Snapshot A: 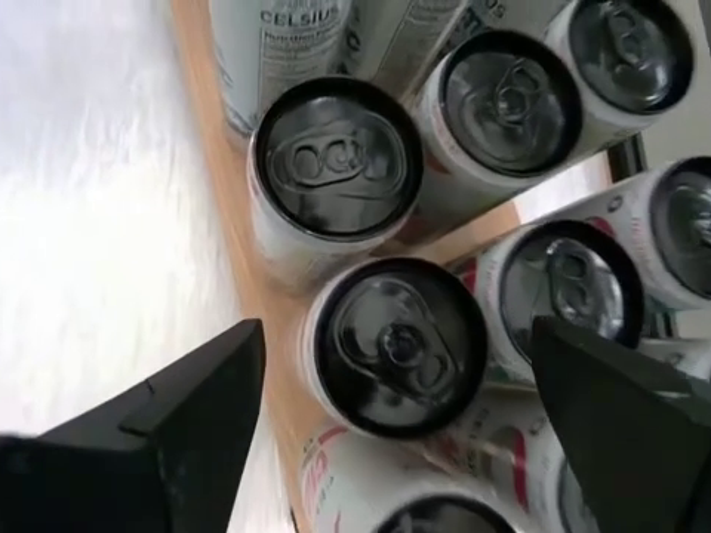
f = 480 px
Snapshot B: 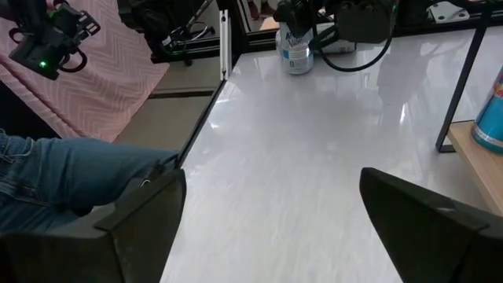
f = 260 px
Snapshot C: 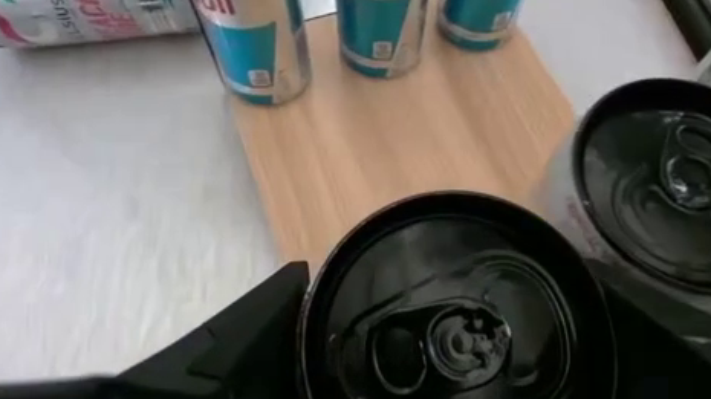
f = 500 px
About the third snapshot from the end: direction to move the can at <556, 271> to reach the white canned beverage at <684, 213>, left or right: right
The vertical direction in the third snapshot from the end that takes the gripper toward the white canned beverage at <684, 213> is up.
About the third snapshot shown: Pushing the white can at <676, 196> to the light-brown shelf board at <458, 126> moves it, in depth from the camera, farther
